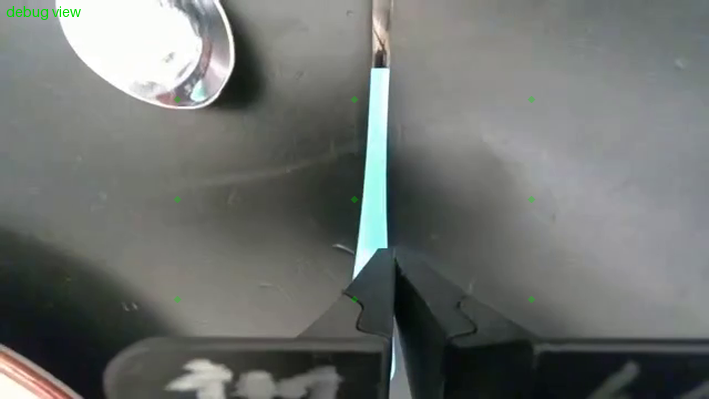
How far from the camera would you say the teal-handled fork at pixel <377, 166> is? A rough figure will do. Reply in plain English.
Looks like 11 cm.

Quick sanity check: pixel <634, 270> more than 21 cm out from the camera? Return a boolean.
false

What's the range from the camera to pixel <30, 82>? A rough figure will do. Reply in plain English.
11 cm, roughly.

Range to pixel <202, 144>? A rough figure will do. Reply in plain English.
Looks like 11 cm.

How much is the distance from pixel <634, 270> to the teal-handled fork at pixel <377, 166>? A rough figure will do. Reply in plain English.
My estimate is 10 cm.

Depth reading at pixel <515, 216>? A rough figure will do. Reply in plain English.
Looks like 12 cm.

